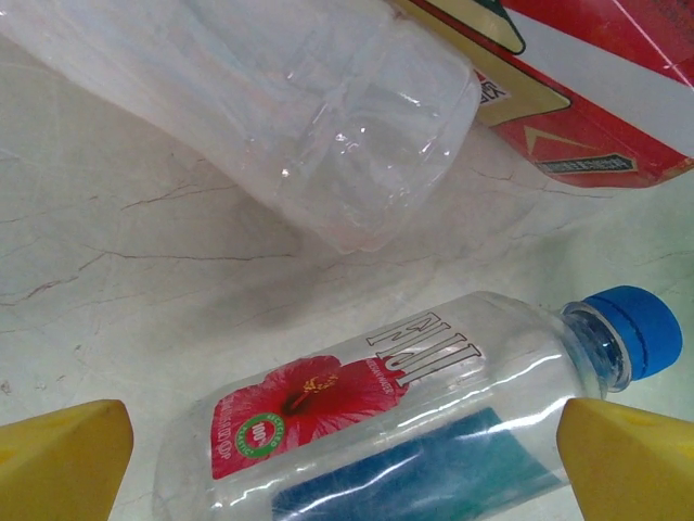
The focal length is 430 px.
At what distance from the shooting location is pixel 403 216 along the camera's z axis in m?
0.092

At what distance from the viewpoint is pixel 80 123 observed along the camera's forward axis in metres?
0.127

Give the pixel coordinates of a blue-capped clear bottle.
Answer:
(434, 413)

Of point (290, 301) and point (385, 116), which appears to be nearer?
point (385, 116)

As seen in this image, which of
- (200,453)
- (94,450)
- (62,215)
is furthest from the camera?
(62,215)

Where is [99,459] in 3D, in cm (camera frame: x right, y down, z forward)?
(-4.7, 3.9, 8.2)

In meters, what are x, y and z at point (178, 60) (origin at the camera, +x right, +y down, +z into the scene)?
(-0.032, -0.040, 0.084)

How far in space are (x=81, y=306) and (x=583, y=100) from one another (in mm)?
154

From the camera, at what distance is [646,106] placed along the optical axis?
0.094 meters

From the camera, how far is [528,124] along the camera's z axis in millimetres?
116

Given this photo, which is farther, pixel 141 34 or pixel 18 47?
pixel 18 47

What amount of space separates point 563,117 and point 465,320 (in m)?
0.061

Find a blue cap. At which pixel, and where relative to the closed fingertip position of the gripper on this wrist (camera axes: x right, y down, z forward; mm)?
(640, 331), offset (92, -14, 38)

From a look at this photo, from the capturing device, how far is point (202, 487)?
0.328ft

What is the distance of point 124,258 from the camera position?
136mm

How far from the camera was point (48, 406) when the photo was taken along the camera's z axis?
0.139 m

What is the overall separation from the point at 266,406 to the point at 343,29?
3.66 inches

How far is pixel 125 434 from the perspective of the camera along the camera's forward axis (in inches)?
3.61

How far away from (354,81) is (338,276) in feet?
0.255
